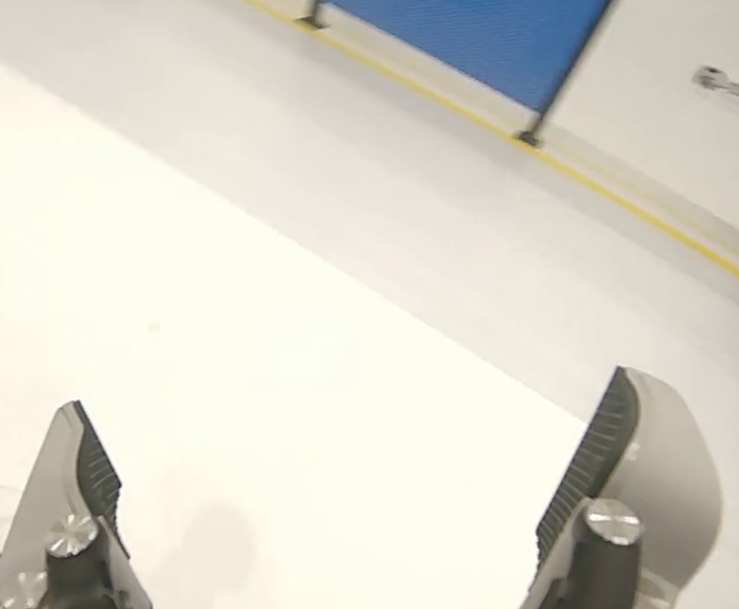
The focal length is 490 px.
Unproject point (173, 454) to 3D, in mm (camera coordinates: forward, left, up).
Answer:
(306, 130, -100)

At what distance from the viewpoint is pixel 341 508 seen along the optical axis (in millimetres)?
320

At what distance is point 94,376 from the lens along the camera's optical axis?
1.071 ft

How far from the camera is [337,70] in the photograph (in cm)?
283.4

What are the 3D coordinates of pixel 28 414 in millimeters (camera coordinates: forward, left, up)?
(290, 224, -70)

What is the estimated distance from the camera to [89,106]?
1.91 meters

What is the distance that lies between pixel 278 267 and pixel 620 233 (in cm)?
247.1

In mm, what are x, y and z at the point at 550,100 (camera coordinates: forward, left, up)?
(2806, -954, 1069)

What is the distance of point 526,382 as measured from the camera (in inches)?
62.39

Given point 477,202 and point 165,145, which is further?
point 477,202

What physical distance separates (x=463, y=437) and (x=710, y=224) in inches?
115.98

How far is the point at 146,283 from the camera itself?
405 millimetres

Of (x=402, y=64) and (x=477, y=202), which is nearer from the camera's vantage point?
(x=477, y=202)

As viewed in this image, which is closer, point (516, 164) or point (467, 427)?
point (467, 427)

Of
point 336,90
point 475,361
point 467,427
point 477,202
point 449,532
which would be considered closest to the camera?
point 449,532

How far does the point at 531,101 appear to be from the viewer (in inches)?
112.20

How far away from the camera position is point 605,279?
2196mm

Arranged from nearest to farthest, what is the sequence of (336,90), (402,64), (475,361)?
(475,361) → (336,90) → (402,64)

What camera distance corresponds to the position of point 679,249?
2.62 m

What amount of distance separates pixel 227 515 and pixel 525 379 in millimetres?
1432

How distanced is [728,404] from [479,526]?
6.423 feet

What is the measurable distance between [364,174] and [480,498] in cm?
195.2

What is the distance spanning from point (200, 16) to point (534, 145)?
1995 millimetres
